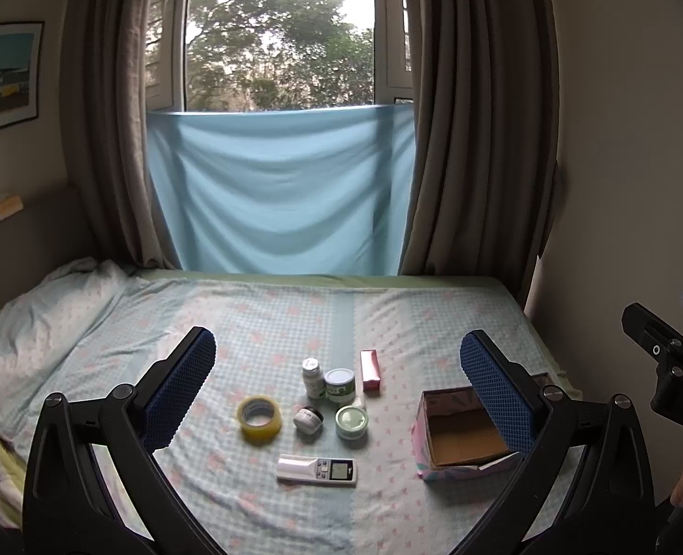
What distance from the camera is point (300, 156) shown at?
109.5 centimetres

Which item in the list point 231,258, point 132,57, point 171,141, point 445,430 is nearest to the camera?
point 445,430

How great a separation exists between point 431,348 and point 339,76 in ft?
3.41

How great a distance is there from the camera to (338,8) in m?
0.80

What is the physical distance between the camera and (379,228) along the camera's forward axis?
1252 mm

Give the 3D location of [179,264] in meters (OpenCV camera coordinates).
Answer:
(-0.833, -0.054, 1.347)

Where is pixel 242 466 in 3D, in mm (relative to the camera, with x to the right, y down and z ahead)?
(-201, 397, 490)

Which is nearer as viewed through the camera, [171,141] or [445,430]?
[445,430]

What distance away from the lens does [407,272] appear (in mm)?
1146

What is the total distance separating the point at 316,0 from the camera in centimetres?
78.1

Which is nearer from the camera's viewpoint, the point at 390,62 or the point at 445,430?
the point at 445,430

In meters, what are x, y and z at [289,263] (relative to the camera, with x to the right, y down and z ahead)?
(-0.241, -0.063, 1.334)

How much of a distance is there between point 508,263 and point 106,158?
1.73 meters

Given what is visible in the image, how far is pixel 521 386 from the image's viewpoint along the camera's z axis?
0.249 ft

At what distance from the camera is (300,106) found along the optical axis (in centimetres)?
102.3

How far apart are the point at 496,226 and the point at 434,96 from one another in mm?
546

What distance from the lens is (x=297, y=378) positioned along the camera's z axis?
2.329ft

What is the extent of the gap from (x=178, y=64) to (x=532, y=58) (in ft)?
4.72

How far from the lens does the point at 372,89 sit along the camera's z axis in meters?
0.98

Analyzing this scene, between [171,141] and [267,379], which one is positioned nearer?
[267,379]

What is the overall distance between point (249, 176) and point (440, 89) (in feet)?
2.70

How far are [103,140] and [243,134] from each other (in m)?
0.63

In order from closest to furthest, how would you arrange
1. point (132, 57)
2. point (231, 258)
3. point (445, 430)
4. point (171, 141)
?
point (445, 430) → point (132, 57) → point (171, 141) → point (231, 258)
